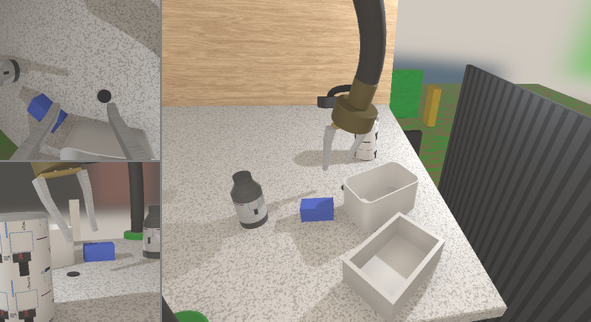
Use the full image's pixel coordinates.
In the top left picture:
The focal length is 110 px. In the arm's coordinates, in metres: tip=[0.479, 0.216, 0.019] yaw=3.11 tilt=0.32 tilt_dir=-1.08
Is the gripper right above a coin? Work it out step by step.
Coin: pixel (104, 96)
Where the gripper would land: (92, 90)
Gap right in the image: about 0.019 m
Gap up in the image: about -0.009 m
Image right, in the arm's axes = (cos(yaw), sin(yaw)) = (cos(3.11), sin(3.11)) = (-1.000, 0.032)
Image up, in the arm's axes = (-sin(yaw), cos(yaw)) = (-0.032, -1.000)
Move = gap right * image right + gap up * image up = 0.019 * (-1.000, 0.032) + (-0.009) * (-0.032, -1.000) = (-0.019, 0.010) m
New position = tip + move = (0.479, 0.216) + (-0.019, 0.010) = (0.460, 0.226) m
Distance to move = sqrt((-0.019)^2 + 0.010^2) = 0.021 m
Lined up (within 0.02 m)? 0.021 >= 0.02, so no
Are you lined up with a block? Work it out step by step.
Block: pixel (42, 109)
Where the gripper would land: (92, 90)
Gap right in the image: about -0.081 m
Gap up in the image: about -0.028 m
Image right, in the arm's axes = (cos(yaw), sin(yaw)) = (cos(3.11), sin(3.11)) = (-1.000, 0.032)
Image up, in the arm's axes = (-sin(yaw), cos(yaw)) = (-0.032, -1.000)
Move = gap right * image right + gap up * image up = -0.081 * (-1.000, 0.032) + (-0.028) * (-0.032, -1.000) = (0.082, 0.025) m
New position = tip + move = (0.479, 0.216) + (0.082, 0.025) = (0.561, 0.241) m
Distance to move = sqrt(0.082^2 + 0.025^2) = 0.086 m
Lined up (within 0.02 m)? 0.086 >= 0.02, so no
